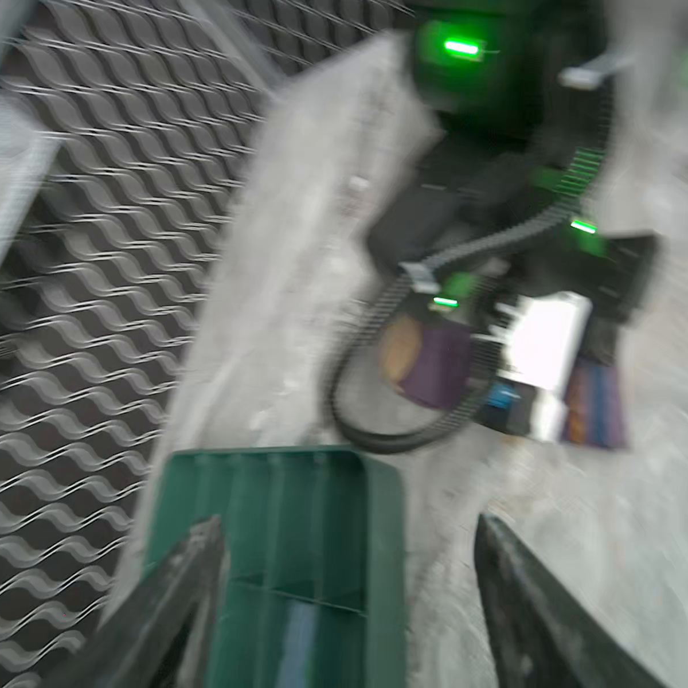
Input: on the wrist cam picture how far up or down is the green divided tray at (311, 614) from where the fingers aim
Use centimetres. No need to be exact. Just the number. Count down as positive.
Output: 28
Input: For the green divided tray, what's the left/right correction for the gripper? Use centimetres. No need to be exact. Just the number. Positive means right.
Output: -3
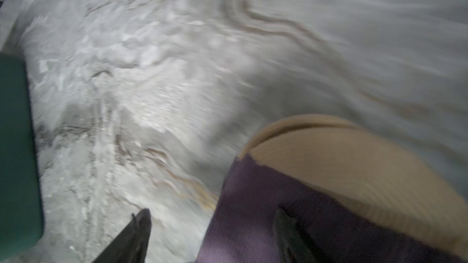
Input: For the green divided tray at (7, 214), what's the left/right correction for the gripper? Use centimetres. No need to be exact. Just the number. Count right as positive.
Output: -25
